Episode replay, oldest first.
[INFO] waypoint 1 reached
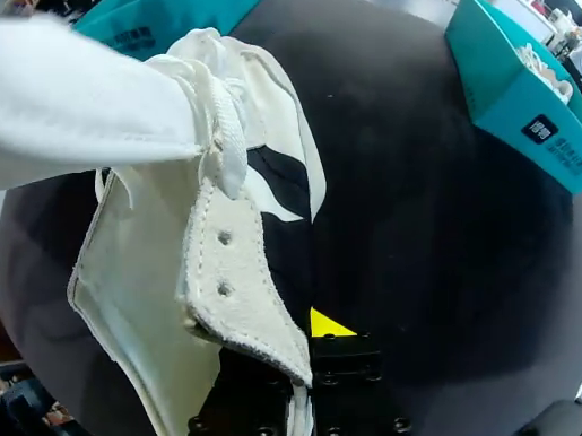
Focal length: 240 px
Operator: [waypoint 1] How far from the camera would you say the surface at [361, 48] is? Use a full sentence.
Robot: In camera coordinates, the surface at [361, 48] has a depth of 294 mm.
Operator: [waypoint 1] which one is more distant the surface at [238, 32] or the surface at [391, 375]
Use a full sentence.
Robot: Of the surface at [238, 32] and the surface at [391, 375], the camera is farther from the surface at [238, 32].
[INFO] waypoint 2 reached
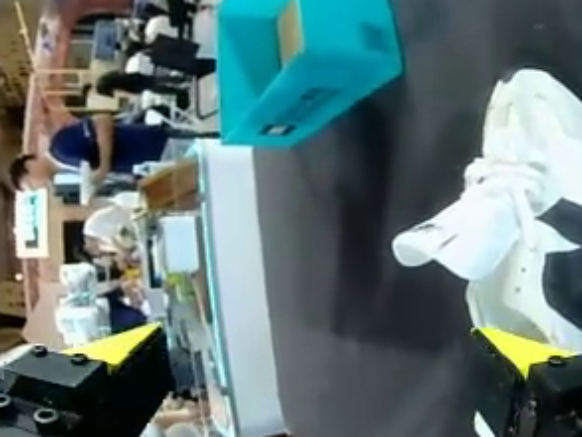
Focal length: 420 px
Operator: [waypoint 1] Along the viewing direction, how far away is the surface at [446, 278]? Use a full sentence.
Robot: Looking through the camera, the surface at [446, 278] is about 209 mm away.
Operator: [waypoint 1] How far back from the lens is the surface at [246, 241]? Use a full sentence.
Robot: The z-distance from the camera to the surface at [246, 241] is 73 mm.
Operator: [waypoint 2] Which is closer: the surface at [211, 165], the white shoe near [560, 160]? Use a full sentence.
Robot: Measured from the camera, the closer of the surface at [211, 165] and the white shoe near [560, 160] is the white shoe near [560, 160].
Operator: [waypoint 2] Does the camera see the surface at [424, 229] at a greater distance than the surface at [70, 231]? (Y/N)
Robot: N.
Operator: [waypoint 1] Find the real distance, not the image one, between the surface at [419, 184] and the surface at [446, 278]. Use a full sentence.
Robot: A straight line from the surface at [419, 184] to the surface at [446, 278] would be 107 mm long.
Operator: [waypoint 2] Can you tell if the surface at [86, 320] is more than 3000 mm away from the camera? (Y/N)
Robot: N.
